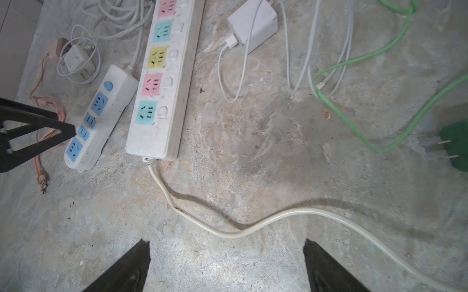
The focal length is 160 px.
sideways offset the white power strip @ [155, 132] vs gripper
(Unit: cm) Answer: Left 9.9 centimetres
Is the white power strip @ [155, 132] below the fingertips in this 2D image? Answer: No
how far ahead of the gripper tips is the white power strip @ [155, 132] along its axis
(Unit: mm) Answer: Approximately 167 millimetres
